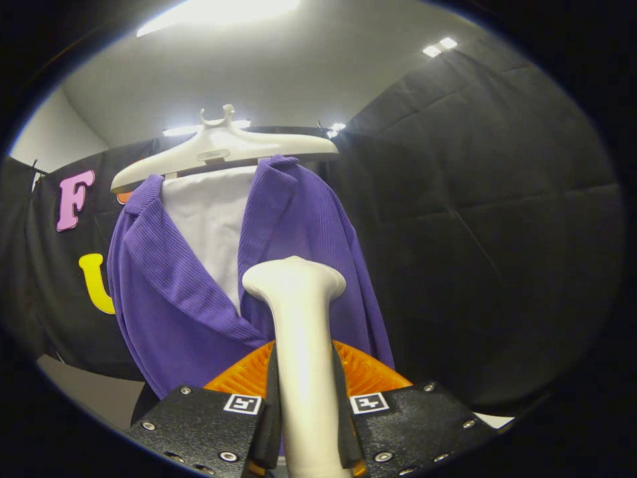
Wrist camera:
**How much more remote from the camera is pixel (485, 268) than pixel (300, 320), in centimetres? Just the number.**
32.3

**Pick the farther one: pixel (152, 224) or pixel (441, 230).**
pixel (441, 230)

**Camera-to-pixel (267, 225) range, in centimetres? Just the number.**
23.5

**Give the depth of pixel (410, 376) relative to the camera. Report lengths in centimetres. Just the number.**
63.5

